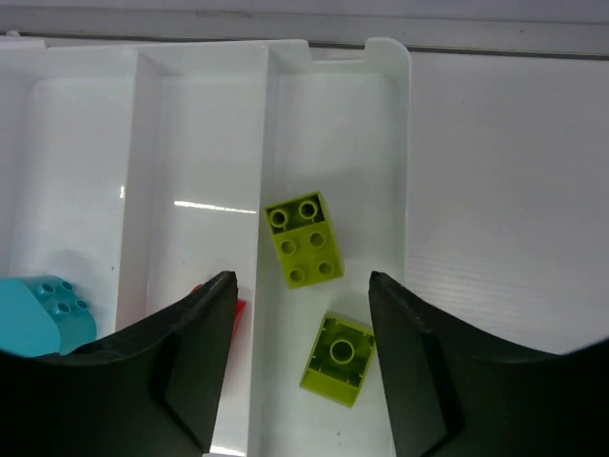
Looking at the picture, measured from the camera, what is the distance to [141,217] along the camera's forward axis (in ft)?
0.790

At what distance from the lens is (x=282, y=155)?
23.5cm

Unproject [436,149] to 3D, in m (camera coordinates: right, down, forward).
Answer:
(0.083, -0.048, 0.229)

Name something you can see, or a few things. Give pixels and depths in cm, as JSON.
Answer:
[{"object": "four-stud green brick", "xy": [304, 241], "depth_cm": 20.8}, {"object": "single-stud green brick", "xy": [338, 359], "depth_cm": 20.4}]

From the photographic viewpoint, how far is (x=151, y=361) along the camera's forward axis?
70mm

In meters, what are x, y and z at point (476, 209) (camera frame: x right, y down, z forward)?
(0.104, -0.010, 0.223)

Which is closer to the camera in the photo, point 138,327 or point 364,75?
point 138,327

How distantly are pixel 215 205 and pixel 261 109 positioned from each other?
0.224 feet

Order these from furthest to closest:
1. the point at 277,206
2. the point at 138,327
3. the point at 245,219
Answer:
the point at 245,219, the point at 277,206, the point at 138,327

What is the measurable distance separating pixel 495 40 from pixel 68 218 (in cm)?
30.0

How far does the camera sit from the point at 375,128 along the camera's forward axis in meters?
0.229

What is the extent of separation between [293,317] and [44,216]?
0.185m

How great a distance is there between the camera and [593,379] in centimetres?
3.6

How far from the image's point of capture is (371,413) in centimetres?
21.8

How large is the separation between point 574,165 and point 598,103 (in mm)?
40

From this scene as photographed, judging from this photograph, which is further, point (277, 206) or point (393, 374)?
point (277, 206)

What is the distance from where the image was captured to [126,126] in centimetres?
25.2

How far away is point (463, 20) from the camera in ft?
0.749
